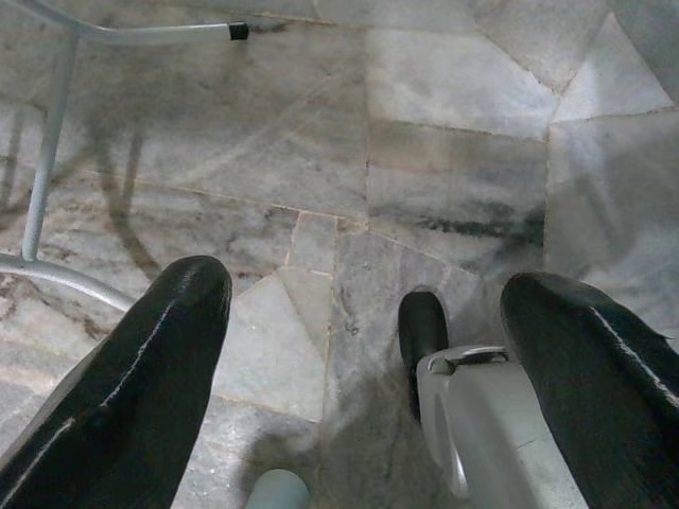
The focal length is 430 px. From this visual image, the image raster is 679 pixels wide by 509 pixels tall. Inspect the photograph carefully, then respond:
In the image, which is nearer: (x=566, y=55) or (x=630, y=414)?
(x=630, y=414)

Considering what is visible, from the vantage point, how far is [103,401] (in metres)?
0.057

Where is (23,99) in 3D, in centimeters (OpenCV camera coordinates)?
(-53.9, -26.6, 72.6)

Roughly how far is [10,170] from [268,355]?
544 millimetres

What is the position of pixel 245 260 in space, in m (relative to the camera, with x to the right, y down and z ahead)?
(-0.148, 0.009, 0.669)

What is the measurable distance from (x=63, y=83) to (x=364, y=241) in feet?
1.636

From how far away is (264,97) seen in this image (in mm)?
688

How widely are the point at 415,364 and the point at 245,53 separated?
21.76 inches

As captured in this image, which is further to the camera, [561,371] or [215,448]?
[215,448]

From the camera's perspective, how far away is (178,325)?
0.240ft

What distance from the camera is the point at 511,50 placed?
0.665 m

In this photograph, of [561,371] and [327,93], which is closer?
[561,371]

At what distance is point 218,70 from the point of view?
69.6 centimetres

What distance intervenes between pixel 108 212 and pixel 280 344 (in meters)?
0.354

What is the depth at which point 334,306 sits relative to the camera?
2.134ft

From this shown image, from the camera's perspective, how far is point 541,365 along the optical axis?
8.7cm

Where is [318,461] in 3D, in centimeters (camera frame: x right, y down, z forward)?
(-3.2, 30.6, 63.1)

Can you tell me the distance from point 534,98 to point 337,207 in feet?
1.139

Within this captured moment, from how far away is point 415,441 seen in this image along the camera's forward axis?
2.031 feet

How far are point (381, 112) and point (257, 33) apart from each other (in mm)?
244

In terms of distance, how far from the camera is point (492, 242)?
641mm
